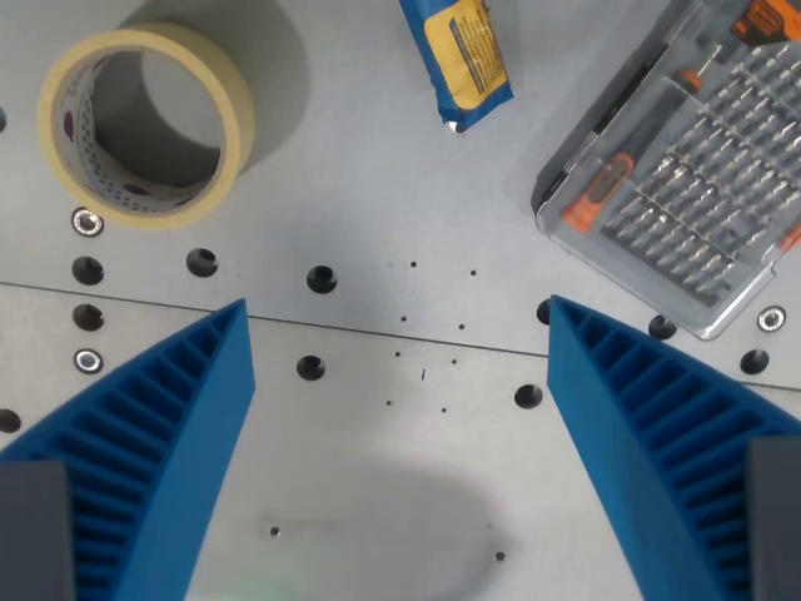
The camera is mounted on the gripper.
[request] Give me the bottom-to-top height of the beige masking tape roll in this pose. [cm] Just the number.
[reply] 5.2
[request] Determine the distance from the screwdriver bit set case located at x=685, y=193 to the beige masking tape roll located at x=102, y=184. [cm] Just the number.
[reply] 30.6
